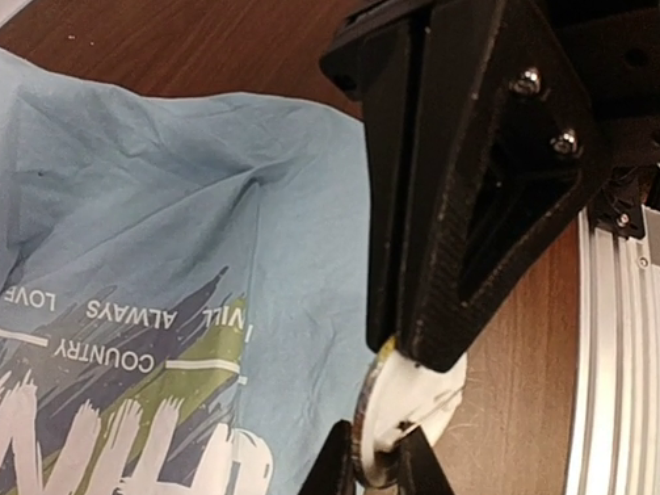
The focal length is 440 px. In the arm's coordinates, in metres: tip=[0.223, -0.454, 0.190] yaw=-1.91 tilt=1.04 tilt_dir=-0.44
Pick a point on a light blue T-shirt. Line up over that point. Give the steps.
Light blue T-shirt: at (155, 351)
Where the gripper would land: (376, 442)
Error right in the image ~ -0.113 m
Error up in the image ~ 0.059 m
Image right, in the arm's axes = (cos(yaw), sin(yaw)) = (cos(-1.91), sin(-1.91)) = (-0.333, -0.943)
Image up, in the arm's axes = (-sin(yaw), cos(yaw)) = (0.943, -0.333)
Move = error right * image right + error up * image up = -0.113 * (-0.333, -0.943) + 0.059 * (0.943, -0.333) = (0.093, 0.087) m
Target = tip + move = (0.223, -0.454) + (0.093, 0.087) = (0.316, -0.367) m
Distance to move = sqrt(0.093**2 + 0.087**2) = 0.127 m
Lined up before moving (within 0.02 m)? 0.127 >= 0.02, so no
